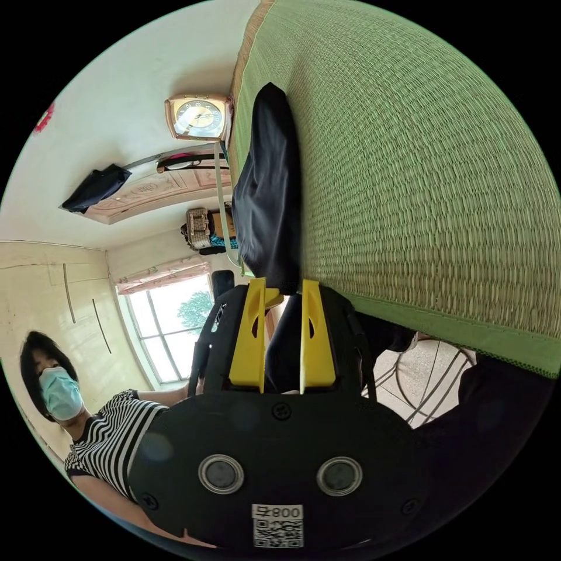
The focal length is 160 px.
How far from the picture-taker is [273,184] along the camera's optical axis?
18.9 cm

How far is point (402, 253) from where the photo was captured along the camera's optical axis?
73 millimetres

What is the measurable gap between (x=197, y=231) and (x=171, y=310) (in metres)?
1.74

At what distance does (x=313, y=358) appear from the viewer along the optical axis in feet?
0.22

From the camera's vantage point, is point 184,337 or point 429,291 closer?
point 429,291

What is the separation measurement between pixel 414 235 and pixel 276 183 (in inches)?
6.75

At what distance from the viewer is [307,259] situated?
0.567ft

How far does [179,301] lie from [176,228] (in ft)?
4.25

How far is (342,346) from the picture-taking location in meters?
0.07

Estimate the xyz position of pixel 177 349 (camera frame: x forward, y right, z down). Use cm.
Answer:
(280.5, -214.2, 133.3)

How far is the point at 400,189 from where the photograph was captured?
0.213 ft

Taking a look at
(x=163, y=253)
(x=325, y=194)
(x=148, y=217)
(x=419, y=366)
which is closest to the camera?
(x=325, y=194)

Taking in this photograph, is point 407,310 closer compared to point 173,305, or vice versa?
point 407,310

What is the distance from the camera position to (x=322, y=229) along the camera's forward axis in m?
0.14

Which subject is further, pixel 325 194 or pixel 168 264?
pixel 168 264

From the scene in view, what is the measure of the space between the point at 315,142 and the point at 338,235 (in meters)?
0.10

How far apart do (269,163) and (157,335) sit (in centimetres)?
370.3

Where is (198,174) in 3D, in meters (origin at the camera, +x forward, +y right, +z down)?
(1.169, -0.760, -0.993)

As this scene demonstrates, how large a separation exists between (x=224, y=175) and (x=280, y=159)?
63.19 inches

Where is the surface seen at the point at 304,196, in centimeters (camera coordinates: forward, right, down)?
(16.0, 2.3, -9.5)

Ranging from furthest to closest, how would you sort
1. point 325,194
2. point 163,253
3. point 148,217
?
point 163,253 > point 148,217 > point 325,194

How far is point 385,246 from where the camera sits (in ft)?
0.28

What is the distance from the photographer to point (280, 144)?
0.15m
